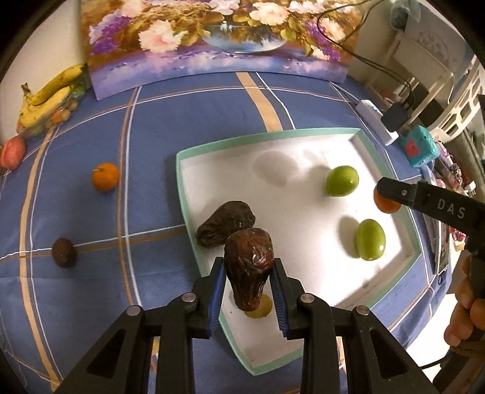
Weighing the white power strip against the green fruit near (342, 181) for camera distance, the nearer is the green fruit.
